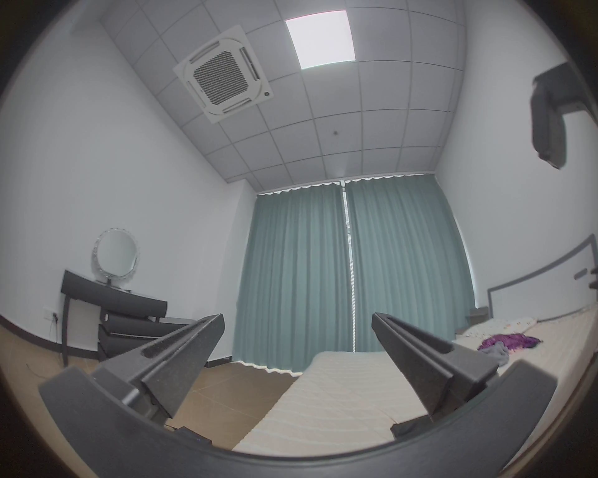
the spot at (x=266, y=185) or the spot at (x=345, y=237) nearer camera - The spot at (x=345, y=237).
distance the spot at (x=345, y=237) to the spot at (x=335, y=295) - 2.7 feet.
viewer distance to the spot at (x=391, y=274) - 6.0 feet.
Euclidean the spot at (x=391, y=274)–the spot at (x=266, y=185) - 8.2 feet.
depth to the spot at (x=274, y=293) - 7.1 feet.
